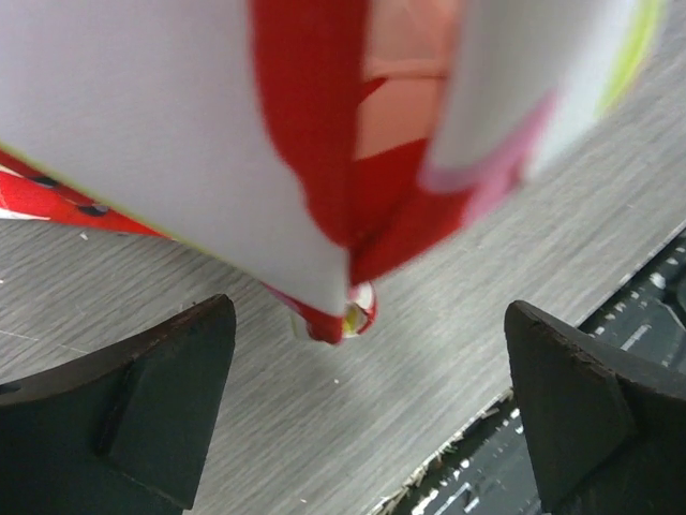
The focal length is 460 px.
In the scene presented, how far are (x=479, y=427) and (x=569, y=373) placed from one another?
140mm

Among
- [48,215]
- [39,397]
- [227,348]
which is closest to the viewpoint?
[39,397]

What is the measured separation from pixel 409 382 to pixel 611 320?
122 mm

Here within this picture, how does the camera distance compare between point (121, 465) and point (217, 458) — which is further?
point (217, 458)

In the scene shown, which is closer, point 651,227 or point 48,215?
point 48,215

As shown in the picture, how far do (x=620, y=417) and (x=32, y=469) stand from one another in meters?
0.090

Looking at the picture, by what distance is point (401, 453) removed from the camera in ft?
0.696

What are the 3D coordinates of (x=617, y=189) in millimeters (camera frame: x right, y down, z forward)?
(160, -40, 257)

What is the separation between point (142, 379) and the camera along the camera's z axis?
0.304 feet

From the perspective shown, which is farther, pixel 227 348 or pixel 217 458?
pixel 217 458

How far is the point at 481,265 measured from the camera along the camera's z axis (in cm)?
23.4

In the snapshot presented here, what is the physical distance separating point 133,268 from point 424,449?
0.154m

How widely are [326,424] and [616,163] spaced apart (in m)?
0.219

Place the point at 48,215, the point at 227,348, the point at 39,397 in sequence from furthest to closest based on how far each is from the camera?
the point at 48,215
the point at 227,348
the point at 39,397

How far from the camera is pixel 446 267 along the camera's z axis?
230mm

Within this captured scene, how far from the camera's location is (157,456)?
0.100 metres

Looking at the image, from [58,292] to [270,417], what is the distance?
101mm

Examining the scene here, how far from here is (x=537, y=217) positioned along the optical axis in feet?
0.801

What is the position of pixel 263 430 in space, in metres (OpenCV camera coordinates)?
(-0.034, 0.075, 0.203)

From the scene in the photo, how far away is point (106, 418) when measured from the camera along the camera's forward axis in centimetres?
8.4

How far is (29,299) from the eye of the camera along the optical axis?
0.637ft

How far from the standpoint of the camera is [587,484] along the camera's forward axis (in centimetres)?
8.7

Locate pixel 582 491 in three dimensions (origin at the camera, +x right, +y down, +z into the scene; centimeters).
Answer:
(4.8, 4.7, 8.9)
